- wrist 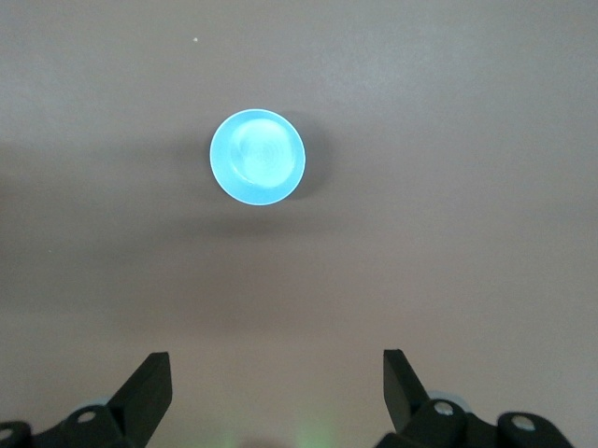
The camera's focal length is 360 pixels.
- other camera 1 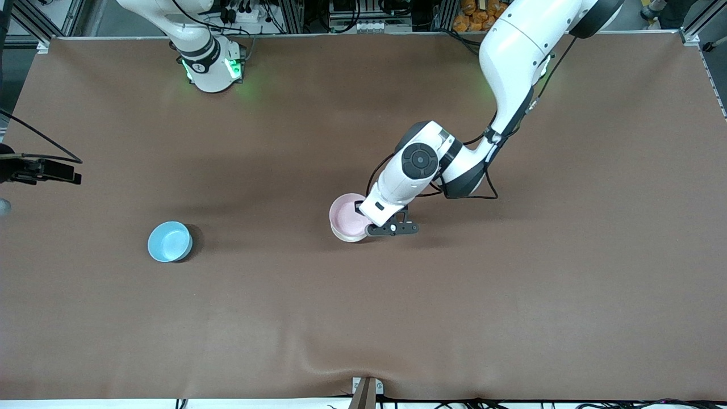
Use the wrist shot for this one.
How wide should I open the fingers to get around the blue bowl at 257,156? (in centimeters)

I'd say 12.3 cm.

